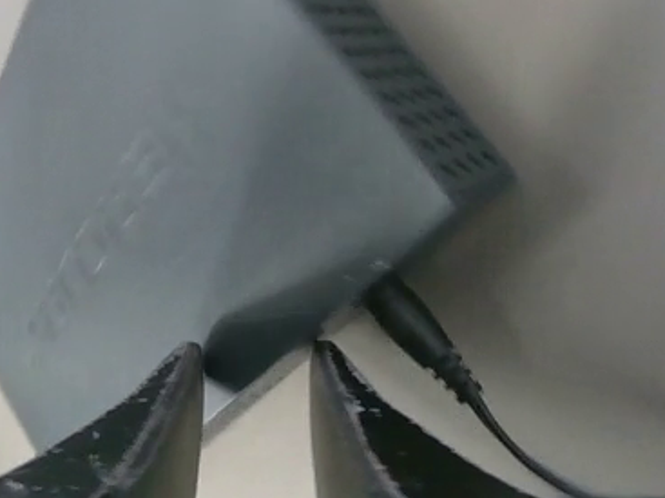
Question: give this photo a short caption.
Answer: gripper beside a grey box with vents

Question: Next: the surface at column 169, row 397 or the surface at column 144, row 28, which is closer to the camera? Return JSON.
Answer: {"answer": "surface at column 169, row 397"}

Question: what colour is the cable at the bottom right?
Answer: the cable is black.

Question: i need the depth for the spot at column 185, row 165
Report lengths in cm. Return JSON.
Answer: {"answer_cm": 13.4}

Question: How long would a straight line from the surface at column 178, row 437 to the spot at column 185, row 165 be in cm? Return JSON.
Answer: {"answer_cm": 5.4}

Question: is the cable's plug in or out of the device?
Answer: plugged in

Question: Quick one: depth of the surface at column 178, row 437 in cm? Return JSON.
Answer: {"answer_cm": 10.1}

